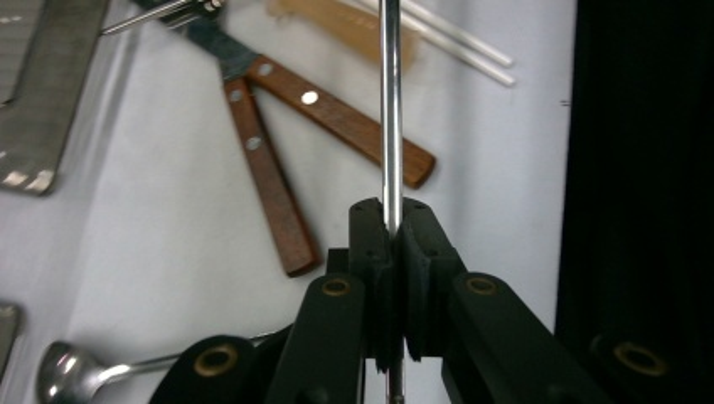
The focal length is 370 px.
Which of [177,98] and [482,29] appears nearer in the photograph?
[482,29]

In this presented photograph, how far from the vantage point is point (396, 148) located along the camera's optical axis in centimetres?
9.5

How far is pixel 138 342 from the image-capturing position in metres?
0.165

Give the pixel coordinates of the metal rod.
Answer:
(389, 100)

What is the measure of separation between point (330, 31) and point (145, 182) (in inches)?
4.62

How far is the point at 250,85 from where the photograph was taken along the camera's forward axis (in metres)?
0.176

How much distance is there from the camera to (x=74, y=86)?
0.636 ft

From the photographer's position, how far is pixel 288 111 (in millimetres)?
174

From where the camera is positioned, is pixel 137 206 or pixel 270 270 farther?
pixel 137 206

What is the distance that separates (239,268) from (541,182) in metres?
0.132

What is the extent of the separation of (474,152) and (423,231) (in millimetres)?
78

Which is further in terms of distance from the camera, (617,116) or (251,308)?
(617,116)

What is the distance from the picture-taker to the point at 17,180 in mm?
175

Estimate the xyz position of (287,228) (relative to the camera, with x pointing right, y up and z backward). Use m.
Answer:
(-0.029, -0.011, -0.151)

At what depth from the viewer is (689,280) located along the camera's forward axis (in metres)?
0.170

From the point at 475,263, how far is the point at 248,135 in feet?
0.367

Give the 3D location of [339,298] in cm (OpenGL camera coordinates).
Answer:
(-0.3, -1.8, -6.8)

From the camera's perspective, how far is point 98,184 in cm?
18.8
